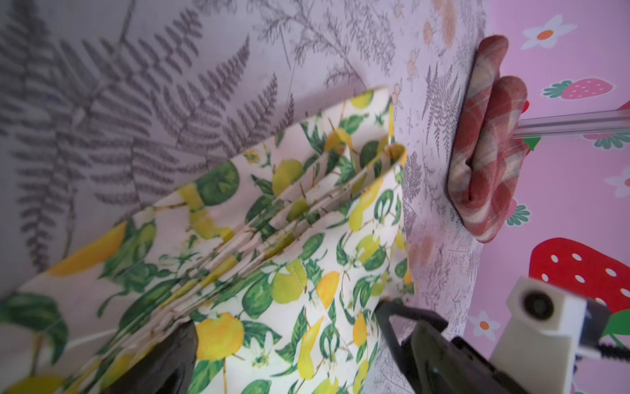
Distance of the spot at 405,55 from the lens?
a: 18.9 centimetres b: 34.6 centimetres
a

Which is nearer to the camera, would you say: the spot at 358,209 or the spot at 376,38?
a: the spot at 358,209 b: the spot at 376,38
a

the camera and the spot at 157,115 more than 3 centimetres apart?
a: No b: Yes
b

